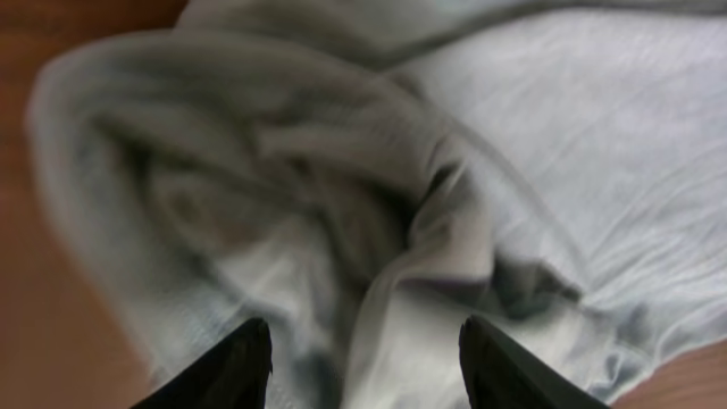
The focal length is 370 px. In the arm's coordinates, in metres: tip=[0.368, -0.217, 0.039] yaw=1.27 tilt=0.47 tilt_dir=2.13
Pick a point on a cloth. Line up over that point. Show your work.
Cloth: pixel (268, 189)
Going straight down, the gripper lands at: (327, 285)
Offset right in the image ~ -0.020 m
Offset up in the image ~ 0.036 m
Image right, in the arm's axes = (cos(yaw), sin(yaw)) = (cos(1.27), sin(1.27)) = (0.296, 0.955)
Image up, in the arm's axes = (-sin(yaw), cos(yaw)) = (-0.955, 0.296)
Move = offset right * image right + offset up * image up = -0.020 * (0.296, 0.955) + 0.036 * (-0.955, 0.296) = (-0.040, -0.008) m
Goal = tip + move = (0.368, -0.217) + (-0.040, -0.008) = (0.328, -0.225) m
Length of the move = sqrt((-0.040)**2 + (-0.008)**2) = 0.041 m
Lined up already (within 0.02 m)? 0.041 >= 0.02, so no
